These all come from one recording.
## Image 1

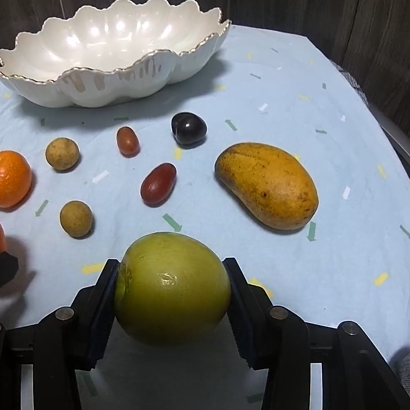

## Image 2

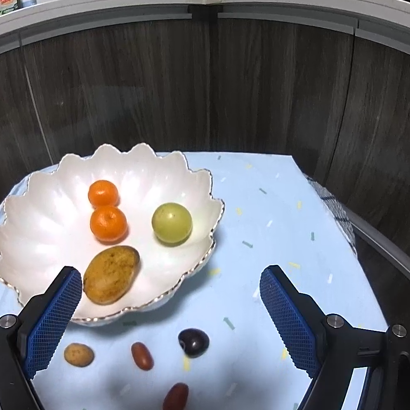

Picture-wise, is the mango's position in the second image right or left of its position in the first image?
Left.

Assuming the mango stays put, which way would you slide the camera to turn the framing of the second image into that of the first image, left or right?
Left.

